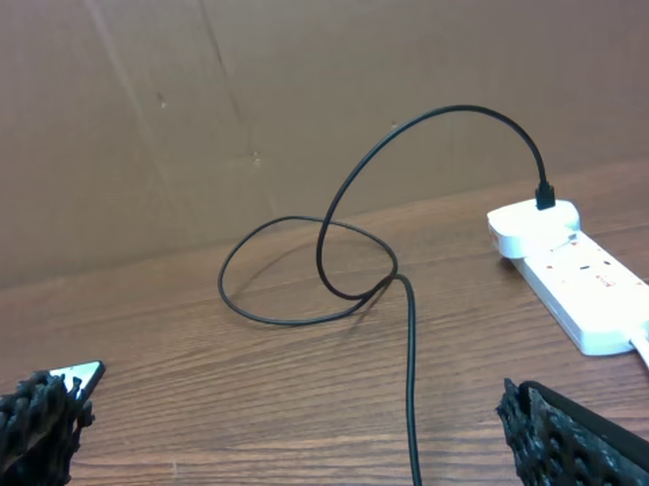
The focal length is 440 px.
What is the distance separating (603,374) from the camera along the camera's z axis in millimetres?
298

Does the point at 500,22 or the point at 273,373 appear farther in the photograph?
the point at 500,22

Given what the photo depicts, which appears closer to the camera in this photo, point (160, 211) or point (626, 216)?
point (626, 216)

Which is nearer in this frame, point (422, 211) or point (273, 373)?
point (273, 373)

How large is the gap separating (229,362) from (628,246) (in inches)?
15.05

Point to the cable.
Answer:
(409, 365)

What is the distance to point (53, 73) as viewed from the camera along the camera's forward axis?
57.6 centimetres

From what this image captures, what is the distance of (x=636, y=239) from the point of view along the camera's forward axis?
41.8 centimetres

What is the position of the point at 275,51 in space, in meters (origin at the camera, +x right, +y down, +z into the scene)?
(-0.062, -0.238, 0.541)

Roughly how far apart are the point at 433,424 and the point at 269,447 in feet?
0.379

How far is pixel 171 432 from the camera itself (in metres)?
0.347

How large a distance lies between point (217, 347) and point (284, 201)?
26.4cm

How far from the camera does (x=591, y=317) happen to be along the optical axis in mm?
314

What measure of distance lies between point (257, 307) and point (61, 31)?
17.50 inches

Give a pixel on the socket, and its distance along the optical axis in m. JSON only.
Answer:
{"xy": [582, 281], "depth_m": 0.348}

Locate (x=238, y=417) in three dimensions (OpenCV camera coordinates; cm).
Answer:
(-6.8, 13.9, 34.4)

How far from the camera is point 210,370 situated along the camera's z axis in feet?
1.325

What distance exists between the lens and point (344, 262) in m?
0.518

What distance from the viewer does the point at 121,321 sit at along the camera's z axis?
0.531 metres
